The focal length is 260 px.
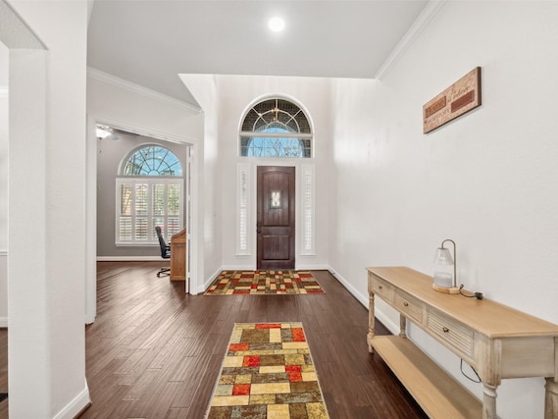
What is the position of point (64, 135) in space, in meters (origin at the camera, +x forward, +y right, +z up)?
(1.51, -1.27, 0.43)

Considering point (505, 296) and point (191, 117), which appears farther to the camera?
point (191, 117)

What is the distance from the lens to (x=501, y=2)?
1.40 metres

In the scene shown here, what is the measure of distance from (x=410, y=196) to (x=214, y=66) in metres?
2.50

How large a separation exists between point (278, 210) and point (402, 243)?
133 inches

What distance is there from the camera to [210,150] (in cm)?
457

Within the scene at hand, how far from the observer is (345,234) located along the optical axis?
14.4 ft

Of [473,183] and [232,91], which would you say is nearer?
[473,183]

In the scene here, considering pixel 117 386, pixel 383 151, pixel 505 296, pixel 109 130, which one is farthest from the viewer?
pixel 109 130

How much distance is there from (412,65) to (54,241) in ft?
9.96

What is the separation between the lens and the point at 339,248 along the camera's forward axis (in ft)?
15.6

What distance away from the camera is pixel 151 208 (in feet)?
22.2

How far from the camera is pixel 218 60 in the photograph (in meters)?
2.76

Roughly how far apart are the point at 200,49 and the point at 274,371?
119 inches

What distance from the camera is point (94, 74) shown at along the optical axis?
2980 millimetres

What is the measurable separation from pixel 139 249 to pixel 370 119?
6225 mm

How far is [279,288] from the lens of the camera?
4.23 metres

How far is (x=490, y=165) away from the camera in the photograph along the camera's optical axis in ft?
4.80

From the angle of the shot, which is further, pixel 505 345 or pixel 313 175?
pixel 313 175

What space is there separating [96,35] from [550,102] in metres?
3.31

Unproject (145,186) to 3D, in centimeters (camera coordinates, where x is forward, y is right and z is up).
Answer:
(675, -352, 59)

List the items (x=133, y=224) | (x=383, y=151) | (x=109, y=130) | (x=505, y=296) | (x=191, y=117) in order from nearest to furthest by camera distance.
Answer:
(x=505, y=296), (x=383, y=151), (x=191, y=117), (x=109, y=130), (x=133, y=224)

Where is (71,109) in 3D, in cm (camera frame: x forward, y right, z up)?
(156, -126, 61)
